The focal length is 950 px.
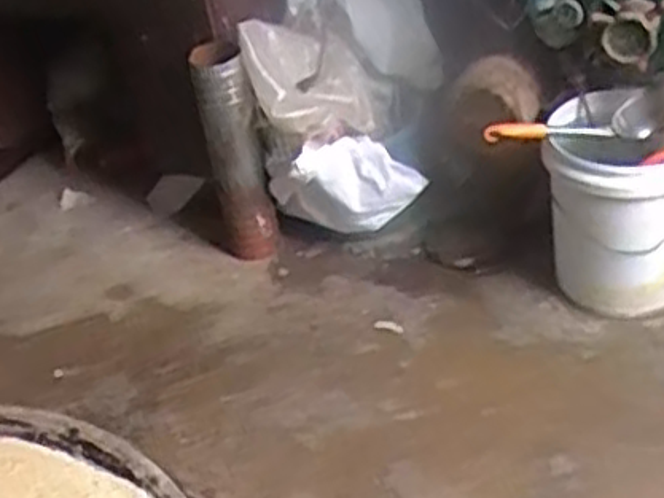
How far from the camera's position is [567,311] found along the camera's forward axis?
6.457 feet

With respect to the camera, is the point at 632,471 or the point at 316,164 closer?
the point at 632,471

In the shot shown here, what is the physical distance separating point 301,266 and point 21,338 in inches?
25.46

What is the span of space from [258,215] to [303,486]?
2.415 ft

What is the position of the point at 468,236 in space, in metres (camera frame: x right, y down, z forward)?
(0.315, -0.029, 2.178)

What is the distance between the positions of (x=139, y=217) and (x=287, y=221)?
51.1 cm

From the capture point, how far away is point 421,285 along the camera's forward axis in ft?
6.73

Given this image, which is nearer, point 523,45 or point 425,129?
point 523,45

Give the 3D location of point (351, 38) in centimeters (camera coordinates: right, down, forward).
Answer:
(4.3, -46.7, 211.4)

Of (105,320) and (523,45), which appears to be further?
(105,320)

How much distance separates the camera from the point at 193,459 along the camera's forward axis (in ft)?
5.87

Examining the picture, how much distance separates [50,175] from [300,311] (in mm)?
993

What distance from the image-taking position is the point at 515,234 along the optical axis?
217.9cm

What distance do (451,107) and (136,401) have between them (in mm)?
865

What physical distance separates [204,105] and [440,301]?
65.7 cm

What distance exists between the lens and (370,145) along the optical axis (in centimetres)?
202.2

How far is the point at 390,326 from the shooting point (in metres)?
2.00

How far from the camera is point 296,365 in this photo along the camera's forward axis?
193.9cm

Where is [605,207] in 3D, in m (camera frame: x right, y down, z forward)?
(0.510, -0.077, 1.750)

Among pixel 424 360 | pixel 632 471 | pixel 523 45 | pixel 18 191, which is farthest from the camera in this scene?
pixel 18 191

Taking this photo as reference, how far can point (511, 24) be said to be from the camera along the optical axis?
1.68m

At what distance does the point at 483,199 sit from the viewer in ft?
7.01

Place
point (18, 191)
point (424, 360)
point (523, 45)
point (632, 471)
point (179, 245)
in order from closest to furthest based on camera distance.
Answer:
1. point (632, 471)
2. point (523, 45)
3. point (424, 360)
4. point (179, 245)
5. point (18, 191)
